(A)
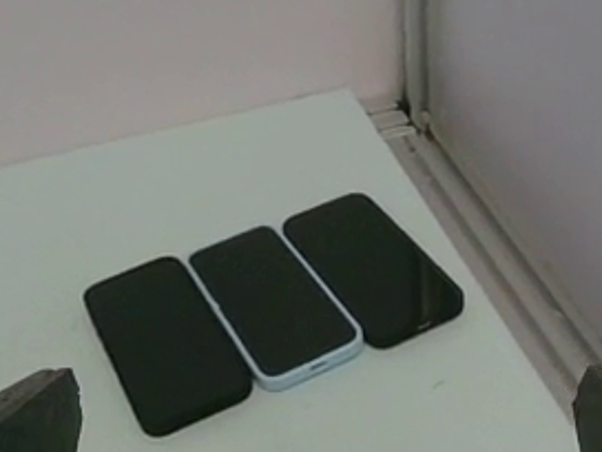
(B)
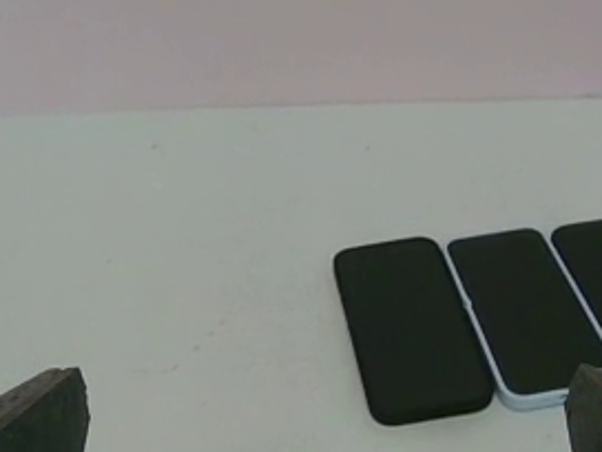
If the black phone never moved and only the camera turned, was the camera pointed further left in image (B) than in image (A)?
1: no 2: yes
2
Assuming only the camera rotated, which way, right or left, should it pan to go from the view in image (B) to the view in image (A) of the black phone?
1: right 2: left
1
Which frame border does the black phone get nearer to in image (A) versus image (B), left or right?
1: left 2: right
1
